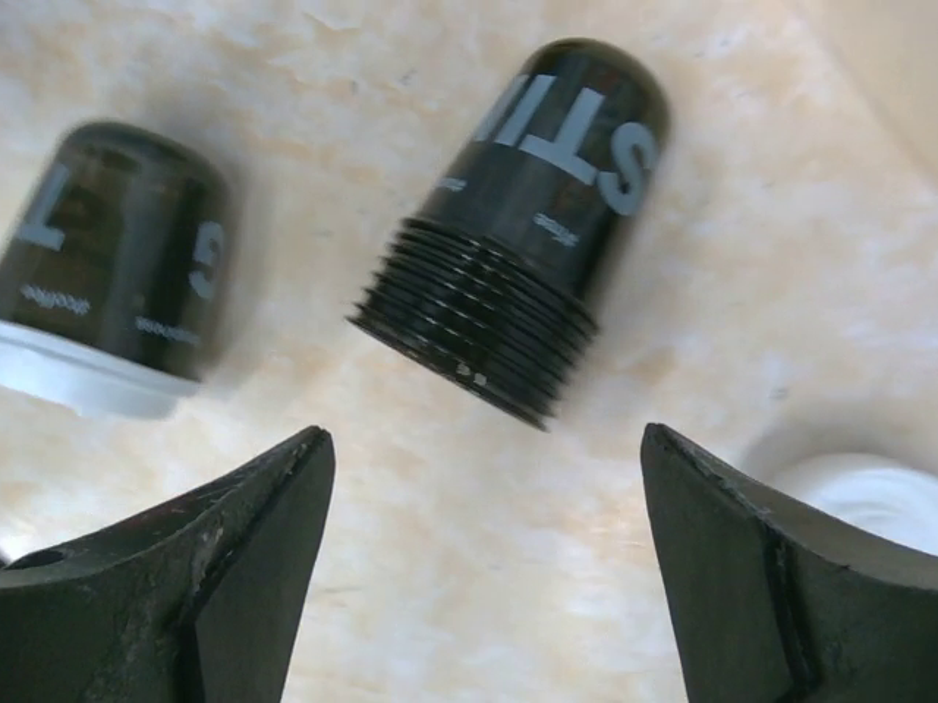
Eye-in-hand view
jaw tip to the white lid at (34,362) distance: 174 mm
end effector advance needed to reach the lidless black cup at (491,277): 75 mm
